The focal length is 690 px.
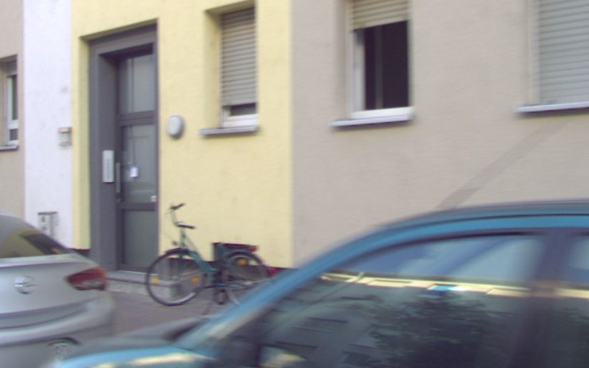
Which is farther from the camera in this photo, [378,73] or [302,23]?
[378,73]

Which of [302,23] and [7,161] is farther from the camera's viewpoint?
[7,161]

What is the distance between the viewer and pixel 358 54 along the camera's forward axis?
7086 mm

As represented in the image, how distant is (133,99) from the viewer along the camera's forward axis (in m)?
9.24

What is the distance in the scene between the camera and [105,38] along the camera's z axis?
9125mm

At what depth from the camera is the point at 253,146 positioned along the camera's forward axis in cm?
741

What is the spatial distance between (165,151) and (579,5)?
185 inches

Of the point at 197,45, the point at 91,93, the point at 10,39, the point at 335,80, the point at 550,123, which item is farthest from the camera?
the point at 10,39

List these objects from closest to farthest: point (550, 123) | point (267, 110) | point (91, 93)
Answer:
point (550, 123)
point (267, 110)
point (91, 93)

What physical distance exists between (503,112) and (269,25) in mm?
2645

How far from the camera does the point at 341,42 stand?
6836 mm

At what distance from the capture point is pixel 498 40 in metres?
5.85

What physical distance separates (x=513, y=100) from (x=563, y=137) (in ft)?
1.60

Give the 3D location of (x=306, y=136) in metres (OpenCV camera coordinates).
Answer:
(0.12, -0.47, 7.01)

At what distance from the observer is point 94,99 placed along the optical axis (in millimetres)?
9256

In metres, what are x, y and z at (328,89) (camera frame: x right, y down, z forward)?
(0.32, -0.91, 6.83)

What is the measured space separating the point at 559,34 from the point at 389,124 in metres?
1.57

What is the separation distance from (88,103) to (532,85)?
5966 mm

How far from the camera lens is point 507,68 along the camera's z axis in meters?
5.78

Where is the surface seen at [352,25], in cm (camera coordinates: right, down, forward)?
(57, -154, 695)

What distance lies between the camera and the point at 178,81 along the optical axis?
808 cm

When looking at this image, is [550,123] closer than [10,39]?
Yes

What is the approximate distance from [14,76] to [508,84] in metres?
8.04
